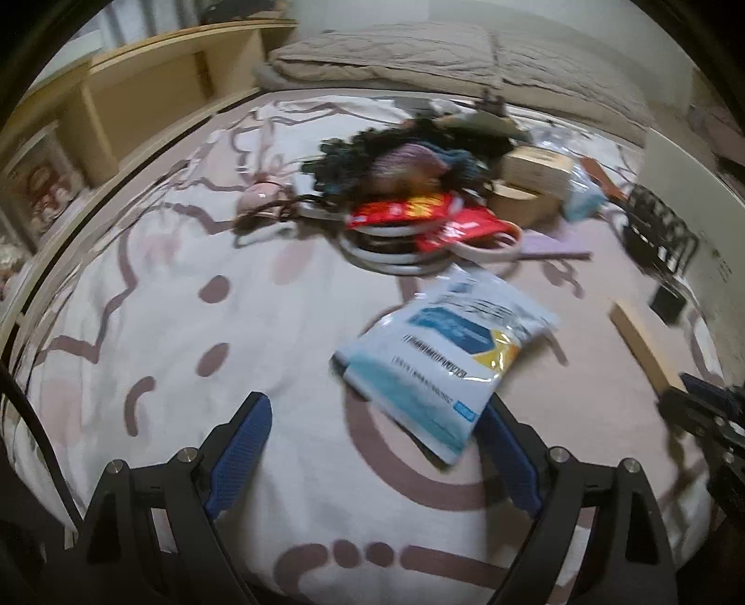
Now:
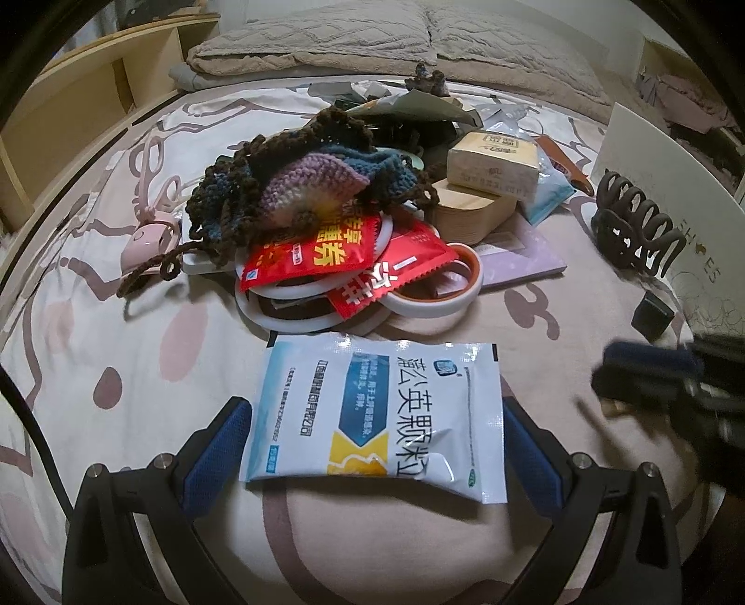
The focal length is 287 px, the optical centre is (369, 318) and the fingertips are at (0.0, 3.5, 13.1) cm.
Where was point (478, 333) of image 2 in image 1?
[520, 282]
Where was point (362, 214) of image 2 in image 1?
[441, 190]
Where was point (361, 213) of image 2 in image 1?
[440, 190]
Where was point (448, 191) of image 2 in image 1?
[503, 186]
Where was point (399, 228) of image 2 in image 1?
[466, 204]
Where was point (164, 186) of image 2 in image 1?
[271, 160]
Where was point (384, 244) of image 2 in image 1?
[457, 210]
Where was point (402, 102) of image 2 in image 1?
[472, 119]
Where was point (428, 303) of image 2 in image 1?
[485, 250]
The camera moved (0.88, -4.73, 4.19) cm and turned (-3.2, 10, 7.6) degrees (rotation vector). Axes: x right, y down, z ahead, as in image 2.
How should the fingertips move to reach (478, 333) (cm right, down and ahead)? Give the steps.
In image 1: (520, 282)
Lens distortion: too large to triangulate
Depth ~ 12.4 cm
Right of the camera ~ 5.0 cm
Down from the camera ~ 0.7 cm
Offset = (right, down, depth) - fingertips = (5.0, 0.7, 12.4) - (0.0, 3.5, 13.1) = (5.0, -2.8, -0.7) cm
Between the fingers? no
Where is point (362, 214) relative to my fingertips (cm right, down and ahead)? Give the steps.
In image 1: (441, 190)
Lens distortion: too large to triangulate
Depth ~ 12.5 cm
Right of the camera ~ -0.3 cm
Down from the camera ~ -4.8 cm
Offset = (right, down, depth) - fingertips = (-0.3, -4.8, 12.5) - (0.0, 3.5, 13.1) = (-0.3, -8.3, -0.6) cm
Between the fingers? no
